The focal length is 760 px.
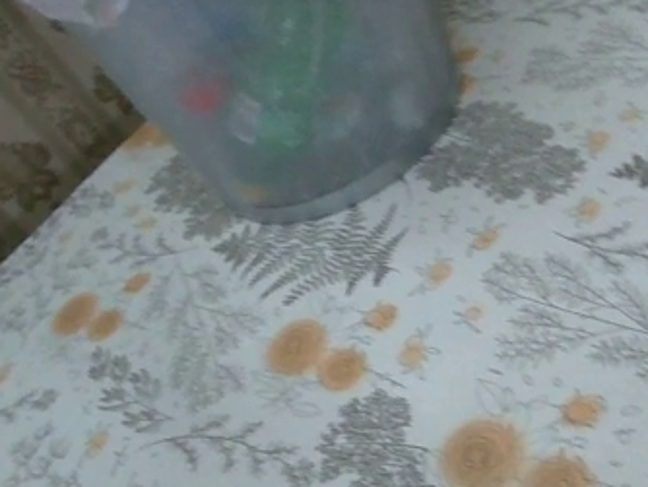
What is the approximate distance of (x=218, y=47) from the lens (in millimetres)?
437

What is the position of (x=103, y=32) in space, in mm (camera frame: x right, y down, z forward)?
(-122, -118, 447)

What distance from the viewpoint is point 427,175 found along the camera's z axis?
517mm

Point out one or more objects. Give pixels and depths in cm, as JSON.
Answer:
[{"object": "flowered tabletop", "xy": [567, 398], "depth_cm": 35.5}, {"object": "bin", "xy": [286, 49], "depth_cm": 44.2}]

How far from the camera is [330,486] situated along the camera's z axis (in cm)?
38.6

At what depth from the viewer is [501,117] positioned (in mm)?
523

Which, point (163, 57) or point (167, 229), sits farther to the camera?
point (167, 229)

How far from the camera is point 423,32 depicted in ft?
1.64

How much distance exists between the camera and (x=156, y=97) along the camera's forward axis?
48.8cm

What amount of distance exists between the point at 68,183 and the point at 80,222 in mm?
128

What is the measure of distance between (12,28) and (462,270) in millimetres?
513

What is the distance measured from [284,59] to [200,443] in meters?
0.23

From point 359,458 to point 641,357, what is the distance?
151 mm

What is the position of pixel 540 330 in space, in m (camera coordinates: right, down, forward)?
(0.114, 0.046, 0.388)

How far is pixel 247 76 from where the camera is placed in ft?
1.48

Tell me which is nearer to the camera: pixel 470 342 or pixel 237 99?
pixel 470 342

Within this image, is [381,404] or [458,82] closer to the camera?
[381,404]

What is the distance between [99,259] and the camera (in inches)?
24.92
